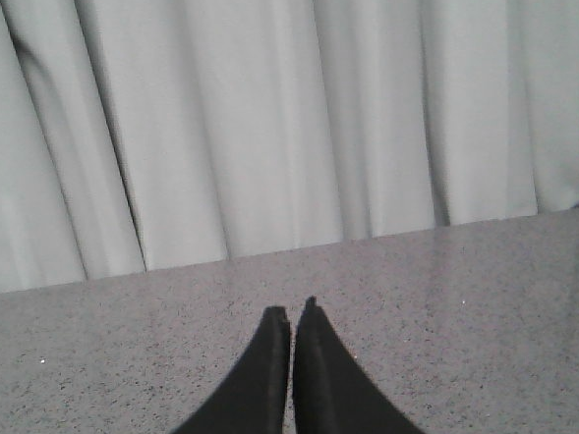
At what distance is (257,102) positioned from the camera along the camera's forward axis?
23.41 inches

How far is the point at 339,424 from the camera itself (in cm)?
7.0

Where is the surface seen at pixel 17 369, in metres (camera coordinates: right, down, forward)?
(-0.245, 0.137, 0.446)

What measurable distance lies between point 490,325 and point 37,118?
0.53 metres

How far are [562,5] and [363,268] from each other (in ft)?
1.44

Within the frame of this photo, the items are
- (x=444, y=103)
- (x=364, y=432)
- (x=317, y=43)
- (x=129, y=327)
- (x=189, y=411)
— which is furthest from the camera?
(x=444, y=103)

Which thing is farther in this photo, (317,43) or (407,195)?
(407,195)

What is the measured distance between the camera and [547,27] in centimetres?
64.3

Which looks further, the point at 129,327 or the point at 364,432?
the point at 129,327

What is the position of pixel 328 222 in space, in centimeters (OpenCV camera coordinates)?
(5.3, 0.7, 64.5)

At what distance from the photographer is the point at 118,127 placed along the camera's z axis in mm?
560

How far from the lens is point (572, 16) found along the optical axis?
2.097 ft

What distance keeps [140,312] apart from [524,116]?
0.55 meters

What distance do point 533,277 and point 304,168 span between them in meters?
0.28

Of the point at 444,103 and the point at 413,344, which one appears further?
the point at 444,103

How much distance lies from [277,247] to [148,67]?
276mm

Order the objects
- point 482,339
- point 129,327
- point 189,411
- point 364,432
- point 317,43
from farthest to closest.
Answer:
1. point 317,43
2. point 129,327
3. point 482,339
4. point 189,411
5. point 364,432

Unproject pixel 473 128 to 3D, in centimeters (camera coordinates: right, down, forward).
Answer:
(24.4, -11.8, 64.0)

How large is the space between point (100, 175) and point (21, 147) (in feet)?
0.29

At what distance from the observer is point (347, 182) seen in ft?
2.14

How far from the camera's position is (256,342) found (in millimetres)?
94

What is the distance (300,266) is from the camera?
1.967ft

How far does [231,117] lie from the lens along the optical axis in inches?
23.85
